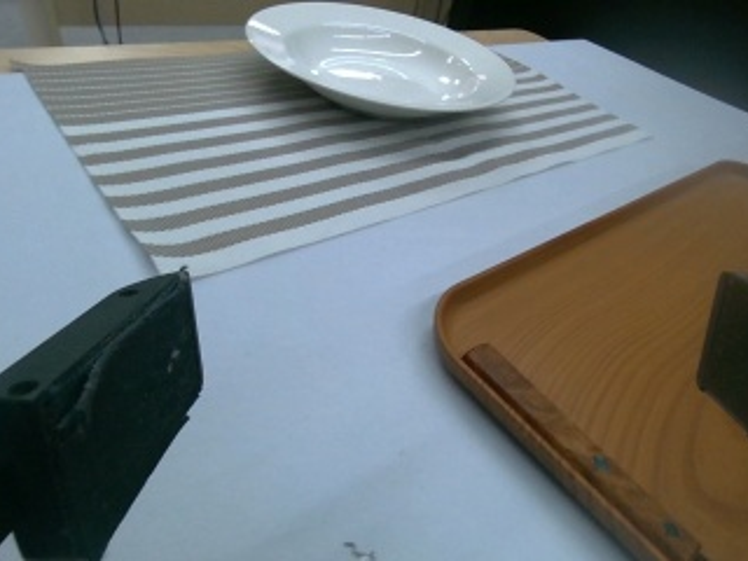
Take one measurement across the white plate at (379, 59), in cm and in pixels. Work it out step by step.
Actual size ≈ 19.6 cm
Edges: (248, 36), (510, 88)
Apparent size = √((510 − 248)² + (88 − 36)²) = 267 px
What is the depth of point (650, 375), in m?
0.226
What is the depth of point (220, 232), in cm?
24.5
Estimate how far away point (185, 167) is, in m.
0.281
